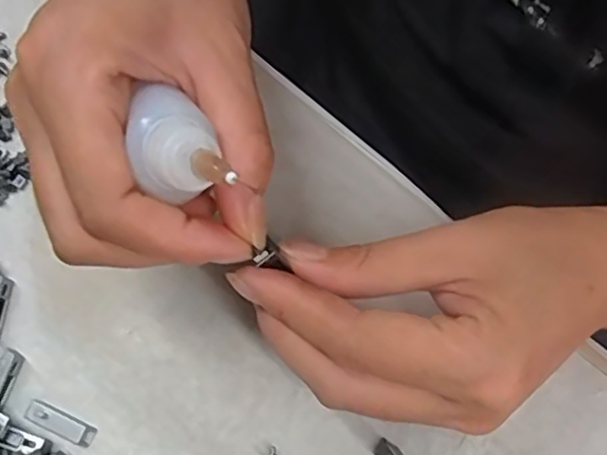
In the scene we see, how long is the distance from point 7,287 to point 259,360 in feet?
0.327

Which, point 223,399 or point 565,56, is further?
point 565,56

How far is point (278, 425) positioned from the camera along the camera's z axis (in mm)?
223

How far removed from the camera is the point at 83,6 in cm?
16.7

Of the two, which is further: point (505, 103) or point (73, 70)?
point (505, 103)

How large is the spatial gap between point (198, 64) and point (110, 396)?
0.123m

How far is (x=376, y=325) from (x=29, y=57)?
107 mm

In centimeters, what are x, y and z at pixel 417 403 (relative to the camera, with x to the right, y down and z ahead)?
(3.3, 5.0, 17.6)

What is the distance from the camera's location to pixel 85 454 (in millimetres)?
225

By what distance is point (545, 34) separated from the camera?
0.261m

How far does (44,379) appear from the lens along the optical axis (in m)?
0.235

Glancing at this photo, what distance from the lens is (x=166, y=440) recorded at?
0.732ft

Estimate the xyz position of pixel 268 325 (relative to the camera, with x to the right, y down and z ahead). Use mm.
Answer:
(-11, 30, 191)

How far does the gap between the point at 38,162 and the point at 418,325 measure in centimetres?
10.8

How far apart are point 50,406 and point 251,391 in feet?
0.239

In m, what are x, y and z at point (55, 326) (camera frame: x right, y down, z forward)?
(-0.093, 0.038, 0.241)

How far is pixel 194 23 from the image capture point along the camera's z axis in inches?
7.14

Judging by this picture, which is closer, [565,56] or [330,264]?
[330,264]

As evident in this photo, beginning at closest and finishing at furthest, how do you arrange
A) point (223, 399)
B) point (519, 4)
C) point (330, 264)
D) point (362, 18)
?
point (330, 264) → point (223, 399) → point (519, 4) → point (362, 18)

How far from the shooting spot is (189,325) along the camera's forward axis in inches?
9.33

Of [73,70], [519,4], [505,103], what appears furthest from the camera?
[505,103]

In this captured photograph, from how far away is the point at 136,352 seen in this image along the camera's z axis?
23.5 centimetres

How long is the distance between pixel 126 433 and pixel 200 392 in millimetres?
31
